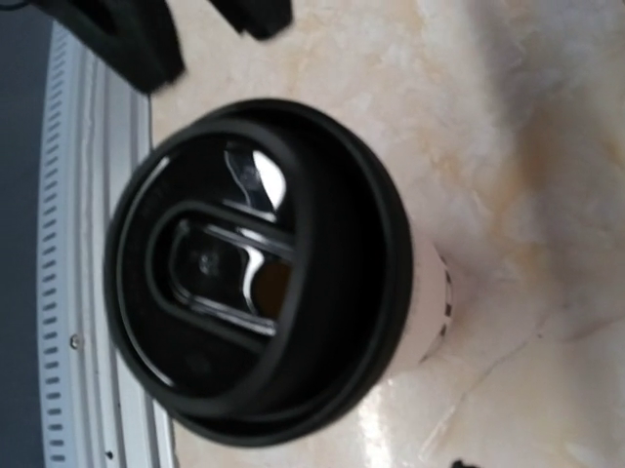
[request] What's the distance from my viewpoint to the spot at pixel (101, 425)?
[reply] About 29.6 centimeters
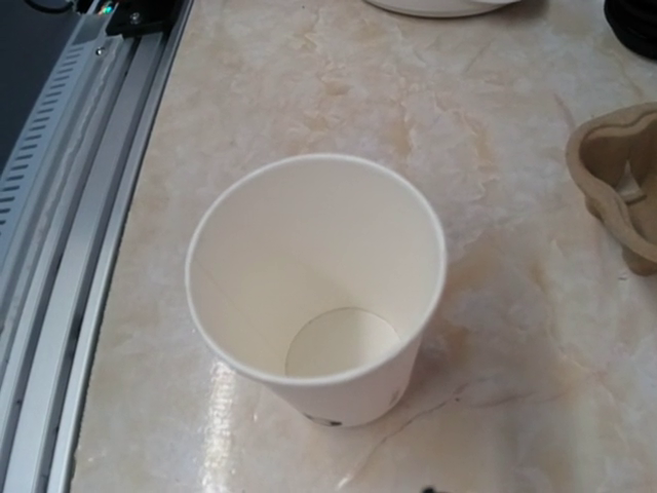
[request] What's the distance from my viewpoint to the spot at pixel (454, 417)?
[reply] About 23.9 centimeters
